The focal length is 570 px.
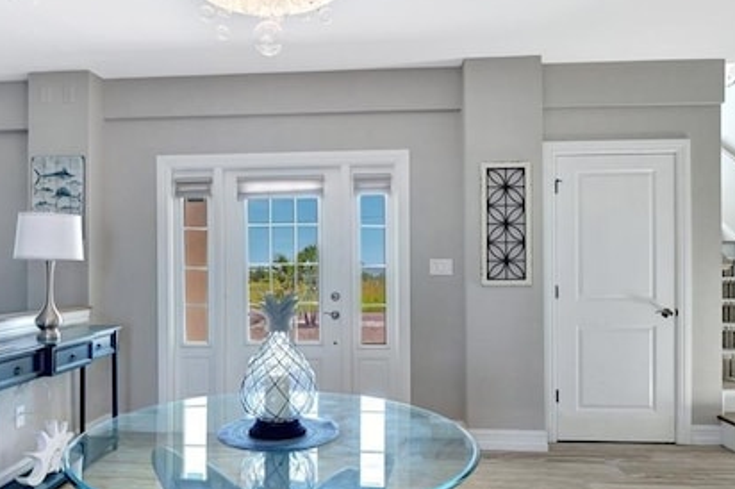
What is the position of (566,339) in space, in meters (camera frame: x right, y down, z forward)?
(1.37, 0.67, 4.06)

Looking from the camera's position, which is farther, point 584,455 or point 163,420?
point 584,455

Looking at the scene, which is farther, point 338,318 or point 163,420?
point 338,318

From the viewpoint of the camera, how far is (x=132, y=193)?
4.13 meters

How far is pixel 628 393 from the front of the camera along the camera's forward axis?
13.3 feet

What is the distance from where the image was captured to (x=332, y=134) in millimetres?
4131

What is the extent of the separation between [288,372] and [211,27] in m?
2.38

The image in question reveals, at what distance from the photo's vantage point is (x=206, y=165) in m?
4.12

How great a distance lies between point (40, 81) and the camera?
3.95 metres

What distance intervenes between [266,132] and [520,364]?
241cm

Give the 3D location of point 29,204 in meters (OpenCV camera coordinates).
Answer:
(-2.50, -0.30, 4.02)

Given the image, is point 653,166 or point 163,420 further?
point 653,166

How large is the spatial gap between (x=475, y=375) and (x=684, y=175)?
197cm

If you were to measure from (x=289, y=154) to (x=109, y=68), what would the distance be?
55.0 inches

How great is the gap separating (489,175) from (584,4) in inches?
45.5

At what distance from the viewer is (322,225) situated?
413cm

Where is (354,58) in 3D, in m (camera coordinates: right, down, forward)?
(-0.10, -1.25, 3.88)

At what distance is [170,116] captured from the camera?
13.6ft

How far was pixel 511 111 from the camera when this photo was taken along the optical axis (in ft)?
13.0

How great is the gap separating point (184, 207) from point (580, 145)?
2.86m

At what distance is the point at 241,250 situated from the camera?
13.6 ft

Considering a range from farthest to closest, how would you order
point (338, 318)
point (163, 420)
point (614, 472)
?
point (338, 318) > point (614, 472) > point (163, 420)

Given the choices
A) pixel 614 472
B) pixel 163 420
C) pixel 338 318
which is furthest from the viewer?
pixel 338 318
